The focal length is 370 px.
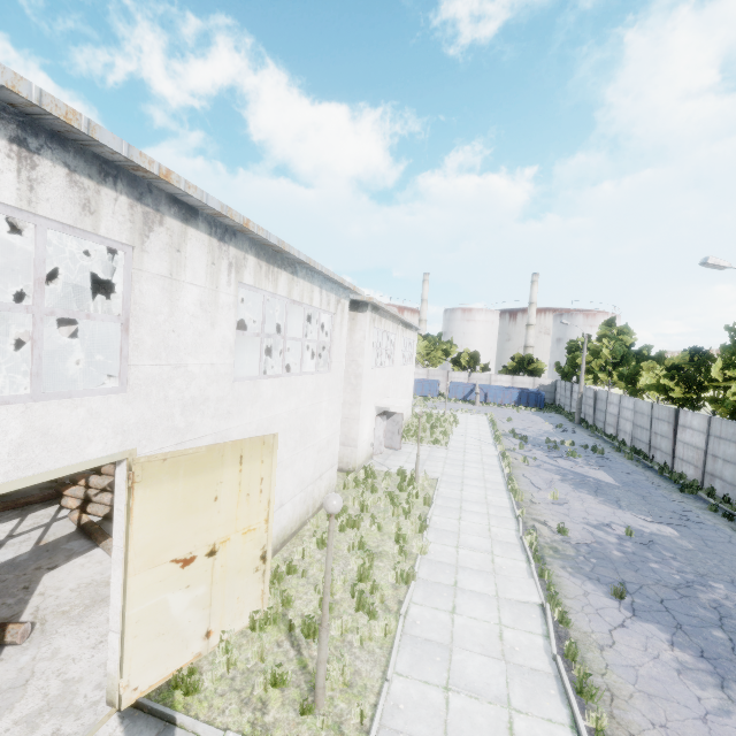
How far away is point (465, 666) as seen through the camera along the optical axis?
271 inches

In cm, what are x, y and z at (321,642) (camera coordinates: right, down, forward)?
(-74, 435, 584)

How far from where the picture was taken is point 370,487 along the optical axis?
1494cm

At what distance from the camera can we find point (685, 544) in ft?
41.1

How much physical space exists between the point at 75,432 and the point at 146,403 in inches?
42.4

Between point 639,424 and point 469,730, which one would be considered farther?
point 639,424

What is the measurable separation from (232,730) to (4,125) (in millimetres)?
8201

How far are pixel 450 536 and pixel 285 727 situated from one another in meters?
7.42

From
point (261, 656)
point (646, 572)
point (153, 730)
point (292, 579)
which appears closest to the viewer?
point (153, 730)

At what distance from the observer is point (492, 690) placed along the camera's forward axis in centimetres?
641

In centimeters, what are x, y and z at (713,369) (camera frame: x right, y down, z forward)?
(2430, 12, 2588)

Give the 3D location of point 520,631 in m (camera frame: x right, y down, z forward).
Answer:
(3.27, 5.67, 7.91)

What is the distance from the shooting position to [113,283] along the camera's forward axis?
1711 cm

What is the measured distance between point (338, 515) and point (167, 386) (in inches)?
323

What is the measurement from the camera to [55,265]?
50.7 feet

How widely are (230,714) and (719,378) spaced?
3397cm

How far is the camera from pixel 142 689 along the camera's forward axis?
5746 millimetres

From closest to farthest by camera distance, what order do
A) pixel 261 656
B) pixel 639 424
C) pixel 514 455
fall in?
1. pixel 261 656
2. pixel 514 455
3. pixel 639 424

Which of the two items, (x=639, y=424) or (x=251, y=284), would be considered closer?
(x=251, y=284)

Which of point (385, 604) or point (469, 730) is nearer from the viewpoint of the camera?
point (469, 730)

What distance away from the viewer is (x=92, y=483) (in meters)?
11.3

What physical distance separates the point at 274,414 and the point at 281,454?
50.1 inches

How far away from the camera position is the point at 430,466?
19266 mm
